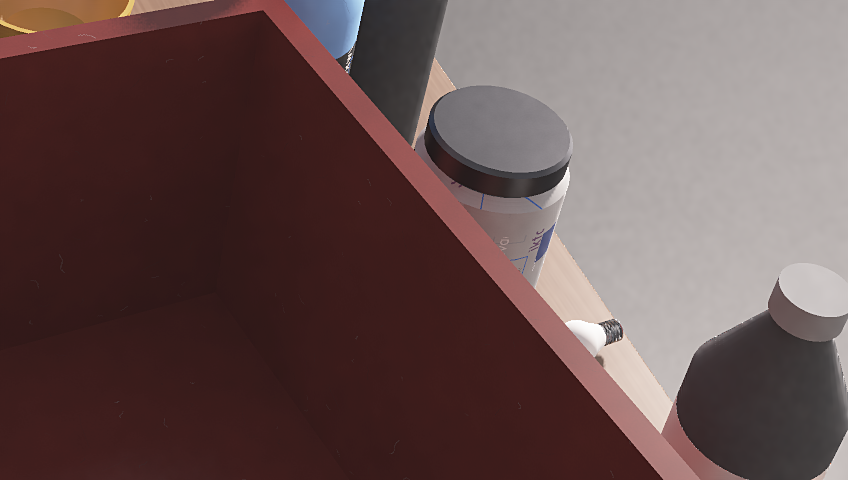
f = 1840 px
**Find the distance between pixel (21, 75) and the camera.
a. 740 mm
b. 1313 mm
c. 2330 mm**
a.

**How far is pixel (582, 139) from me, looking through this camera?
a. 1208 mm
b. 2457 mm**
b.

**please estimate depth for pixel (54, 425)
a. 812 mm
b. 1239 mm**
a.

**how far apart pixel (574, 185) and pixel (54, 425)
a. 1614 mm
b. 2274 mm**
a.

